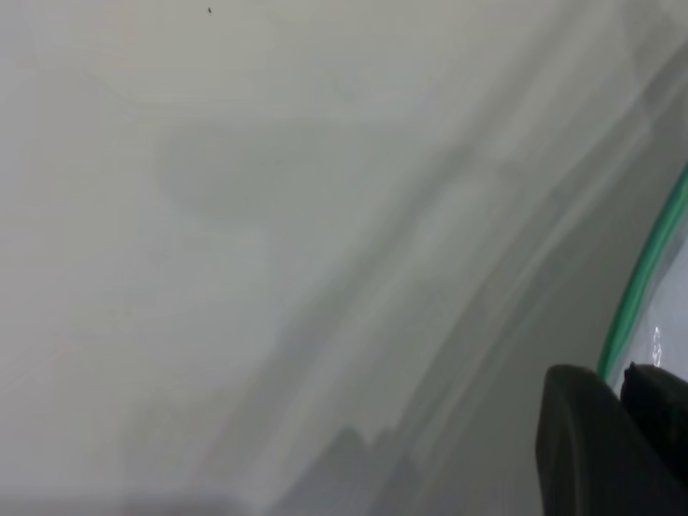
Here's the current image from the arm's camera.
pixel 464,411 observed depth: 20.3cm
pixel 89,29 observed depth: 20.2cm
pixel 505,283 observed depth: 22.7cm
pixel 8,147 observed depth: 17.9cm
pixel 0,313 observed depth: 16.6cm
